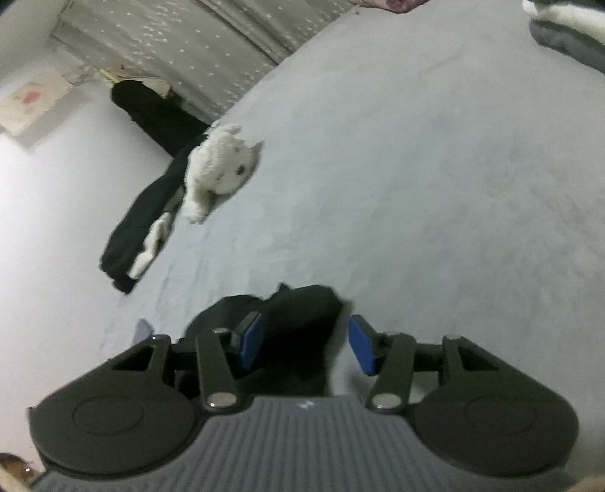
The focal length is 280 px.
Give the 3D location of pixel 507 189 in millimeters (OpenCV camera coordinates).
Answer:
(150, -46, 166)

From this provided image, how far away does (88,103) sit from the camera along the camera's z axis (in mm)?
1708

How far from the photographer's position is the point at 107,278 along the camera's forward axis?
1546 mm

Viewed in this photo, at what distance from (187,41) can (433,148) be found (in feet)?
8.089

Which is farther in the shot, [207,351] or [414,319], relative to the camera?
[414,319]

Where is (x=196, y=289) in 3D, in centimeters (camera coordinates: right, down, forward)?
(-18.8, 6.7, 45.7)

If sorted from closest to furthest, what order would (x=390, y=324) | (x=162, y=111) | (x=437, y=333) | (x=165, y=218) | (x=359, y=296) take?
(x=437, y=333) → (x=390, y=324) → (x=359, y=296) → (x=165, y=218) → (x=162, y=111)

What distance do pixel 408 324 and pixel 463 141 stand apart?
0.173 metres

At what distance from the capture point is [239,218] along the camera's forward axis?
475 millimetres

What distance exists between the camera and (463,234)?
180mm

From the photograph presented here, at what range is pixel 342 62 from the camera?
1.833ft

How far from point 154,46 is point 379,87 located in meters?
2.477

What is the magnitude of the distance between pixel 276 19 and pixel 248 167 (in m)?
1.938

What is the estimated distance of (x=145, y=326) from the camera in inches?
22.48

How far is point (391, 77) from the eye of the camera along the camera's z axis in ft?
1.194

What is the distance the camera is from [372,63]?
0.441 metres

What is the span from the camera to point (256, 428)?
0.159 ft

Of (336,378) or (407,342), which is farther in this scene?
(336,378)

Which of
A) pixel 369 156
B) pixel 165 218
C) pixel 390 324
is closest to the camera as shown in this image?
pixel 390 324

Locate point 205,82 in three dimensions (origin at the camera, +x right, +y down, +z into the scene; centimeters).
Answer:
(-88.2, -148.2, 205.4)

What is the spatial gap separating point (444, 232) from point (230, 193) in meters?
0.478

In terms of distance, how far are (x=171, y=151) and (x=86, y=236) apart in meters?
1.182

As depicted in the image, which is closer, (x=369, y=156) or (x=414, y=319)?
(x=414, y=319)
